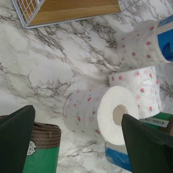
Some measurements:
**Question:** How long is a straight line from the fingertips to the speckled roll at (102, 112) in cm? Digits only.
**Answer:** 11.4

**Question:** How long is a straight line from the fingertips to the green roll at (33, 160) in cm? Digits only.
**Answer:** 9.7

